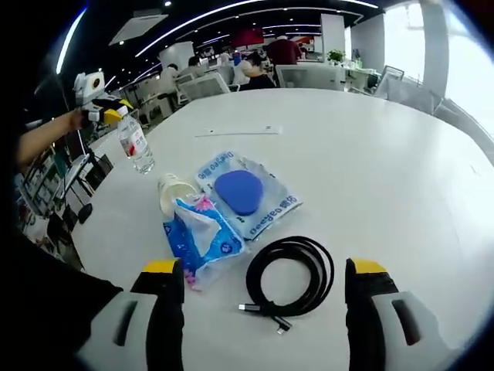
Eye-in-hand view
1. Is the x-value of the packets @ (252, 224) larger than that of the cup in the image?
Yes
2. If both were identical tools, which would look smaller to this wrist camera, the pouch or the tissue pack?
The pouch
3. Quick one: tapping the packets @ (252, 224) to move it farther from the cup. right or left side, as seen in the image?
Left
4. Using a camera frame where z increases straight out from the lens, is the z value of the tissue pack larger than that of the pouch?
No
